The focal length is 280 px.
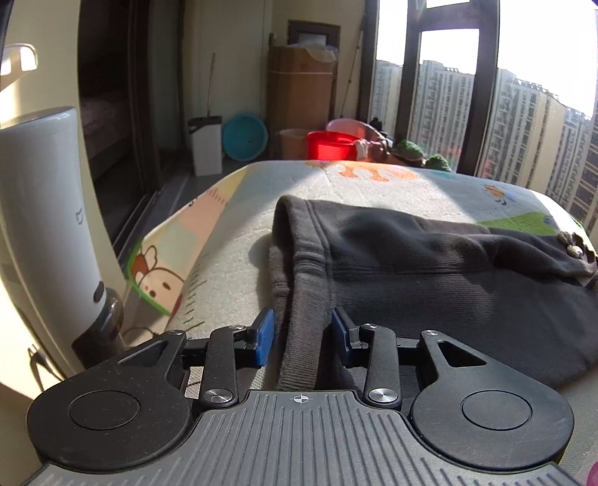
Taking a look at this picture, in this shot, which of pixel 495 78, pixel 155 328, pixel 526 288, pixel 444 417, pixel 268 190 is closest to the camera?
pixel 444 417

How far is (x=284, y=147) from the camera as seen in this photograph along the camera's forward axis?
5.791 ft

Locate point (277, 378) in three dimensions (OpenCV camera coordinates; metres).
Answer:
(-0.011, 0.063, 0.125)

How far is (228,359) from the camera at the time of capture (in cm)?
7.9

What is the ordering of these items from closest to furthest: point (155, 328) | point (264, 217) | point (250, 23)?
point (264, 217) < point (155, 328) < point (250, 23)

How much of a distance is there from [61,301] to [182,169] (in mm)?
1794

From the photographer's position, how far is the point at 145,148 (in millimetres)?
1242

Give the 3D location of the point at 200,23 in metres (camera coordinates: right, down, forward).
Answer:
(-0.750, -1.685, 1.509)

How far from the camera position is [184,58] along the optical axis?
1.643m

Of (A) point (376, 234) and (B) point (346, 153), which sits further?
(B) point (346, 153)

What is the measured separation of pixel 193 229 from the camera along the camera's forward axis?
509mm

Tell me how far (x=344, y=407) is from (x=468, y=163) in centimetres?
138.0

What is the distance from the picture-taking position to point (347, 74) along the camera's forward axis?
198.7cm

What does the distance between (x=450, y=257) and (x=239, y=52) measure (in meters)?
2.181

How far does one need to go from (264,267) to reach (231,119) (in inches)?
81.10

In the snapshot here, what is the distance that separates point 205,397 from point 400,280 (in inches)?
6.23

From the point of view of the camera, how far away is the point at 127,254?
0.948 metres

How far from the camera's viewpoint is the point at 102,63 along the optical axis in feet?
3.264

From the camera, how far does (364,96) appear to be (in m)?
2.084

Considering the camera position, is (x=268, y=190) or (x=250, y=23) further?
(x=250, y=23)

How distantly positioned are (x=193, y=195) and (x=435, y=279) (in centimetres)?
153.4

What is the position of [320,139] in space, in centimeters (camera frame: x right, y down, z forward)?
(11.3, -63.1, 155.5)

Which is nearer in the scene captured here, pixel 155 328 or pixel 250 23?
pixel 155 328
